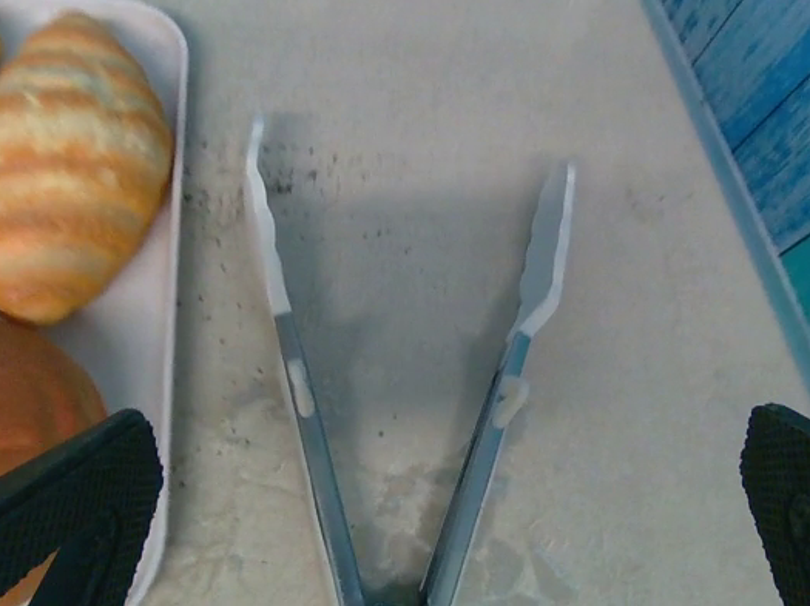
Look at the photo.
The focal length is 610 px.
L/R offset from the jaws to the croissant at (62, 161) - Left by 13.6 centimetres
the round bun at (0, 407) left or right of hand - Left
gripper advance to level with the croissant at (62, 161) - 12.6 centimetres
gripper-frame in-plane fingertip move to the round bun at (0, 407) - Left by 12.6 centimetres / down by 4.8 centimetres
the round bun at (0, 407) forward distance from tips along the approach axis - 5.5 centimetres
